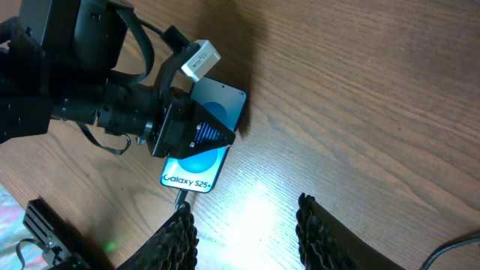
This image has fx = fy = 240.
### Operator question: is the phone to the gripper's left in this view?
Yep

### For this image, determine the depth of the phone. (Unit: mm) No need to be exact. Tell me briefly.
319 mm.

